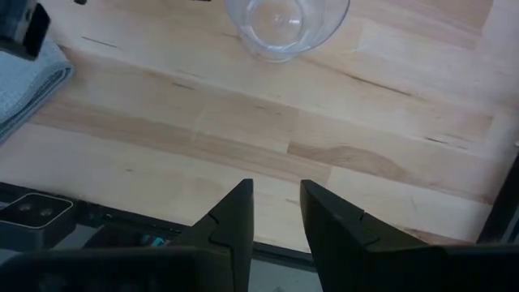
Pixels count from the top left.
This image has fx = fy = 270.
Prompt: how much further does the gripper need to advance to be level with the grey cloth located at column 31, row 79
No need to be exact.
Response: The axial distance from the jaws to the grey cloth is 122 mm.

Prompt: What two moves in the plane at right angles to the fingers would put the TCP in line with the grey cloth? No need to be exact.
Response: Pointing the fingers straight at the grey cloth calls for a shift of 196 mm left and 30 mm up.

